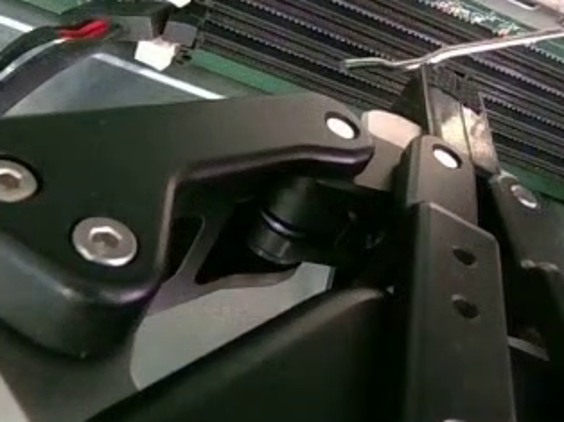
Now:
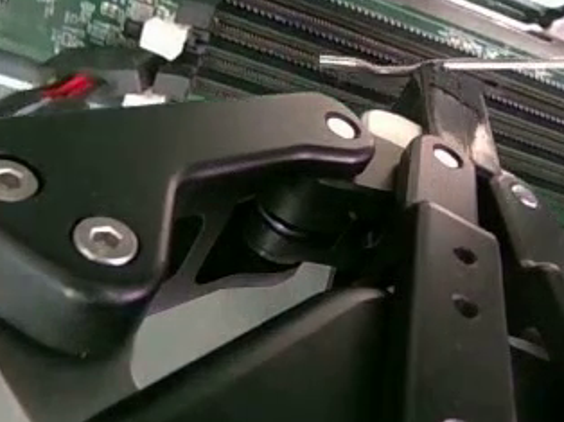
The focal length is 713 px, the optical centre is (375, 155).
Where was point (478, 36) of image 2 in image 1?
[465, 1]
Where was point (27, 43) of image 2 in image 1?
out of view
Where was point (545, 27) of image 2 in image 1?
out of view
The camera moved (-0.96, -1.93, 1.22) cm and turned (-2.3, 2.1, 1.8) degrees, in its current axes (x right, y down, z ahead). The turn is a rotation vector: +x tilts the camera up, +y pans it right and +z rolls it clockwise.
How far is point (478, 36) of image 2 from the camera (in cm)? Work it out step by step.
Same point in image 1: (465, 1)
Lens distortion: small
With the camera's turn undone = (465, 1) rotated by (2.3, -2.1, -1.8) degrees = (434, -31)
Parallax in y = -31 - 36 = -67 px
Pixels from centre = -31 - 155 = -186 px
Depth = (focal length * move down - pixels from centre * move ahead) / parallax = (713 * (-1.93) - (-186) * 1.22) / (-67) = (-1376.09 - (-226.92)) / (-67) = -1149.17 / (-67) = 17.2 cm
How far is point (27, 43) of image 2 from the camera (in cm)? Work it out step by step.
Same point in image 1: out of view, so can't triangulate
Estimated depth: about 17.2 cm
